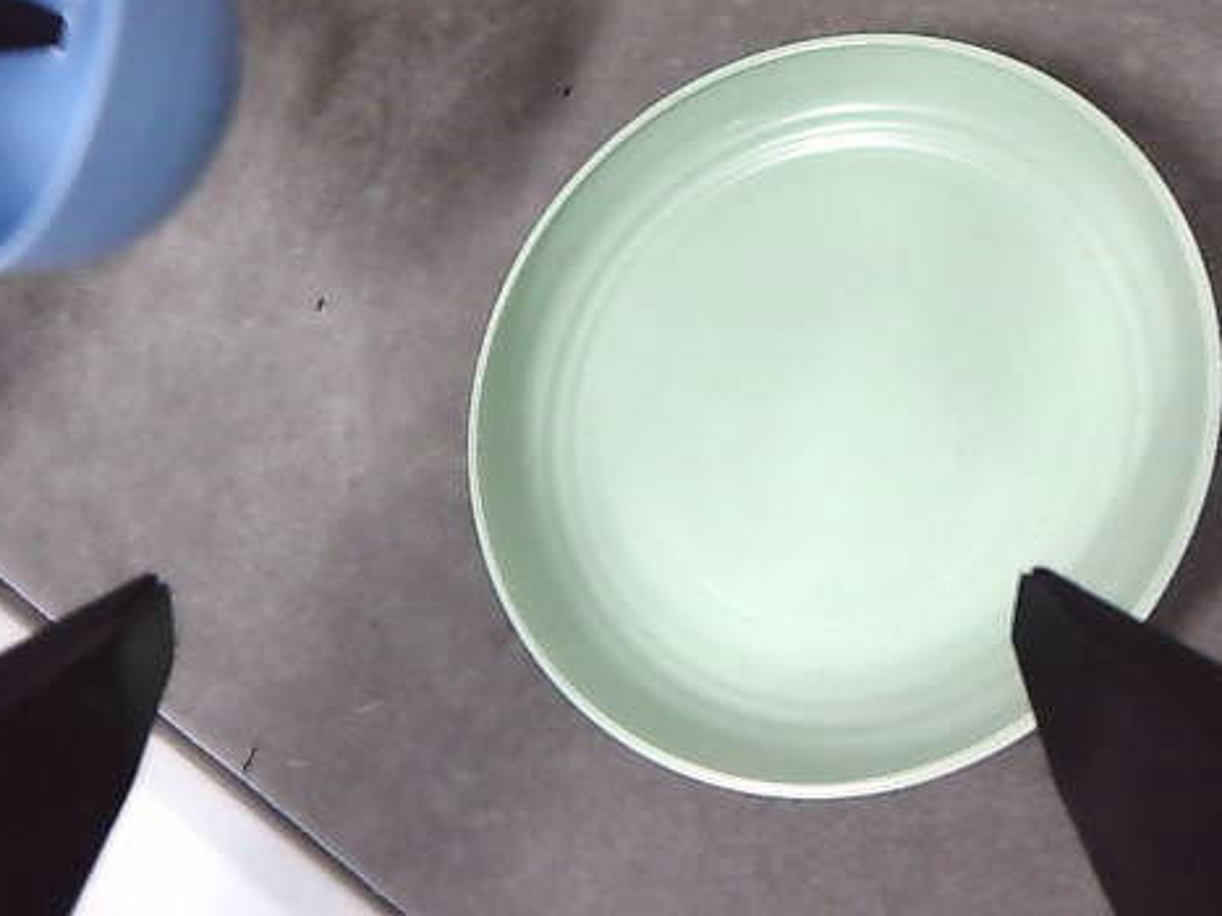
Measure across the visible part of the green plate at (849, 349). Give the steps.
Actual span ≈ 19.4 cm
Opposite edges: (563, 691), (1120, 134)
Span in pixels = √((1120 - 563)² + (691 - 134)²) = 788 px
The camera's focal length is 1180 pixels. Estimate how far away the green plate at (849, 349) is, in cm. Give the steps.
Depth = focal length · actual span / span in pixels = 1180 · 19.4 / 788 = 29.1 cm
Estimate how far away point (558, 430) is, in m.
0.355
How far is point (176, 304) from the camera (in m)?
0.486
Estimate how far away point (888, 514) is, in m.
0.303
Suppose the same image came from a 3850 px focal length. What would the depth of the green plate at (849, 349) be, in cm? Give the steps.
Depth = focal length · actual span / span in pixels = 3850 · 19.4 / 788 = 94.8 cm
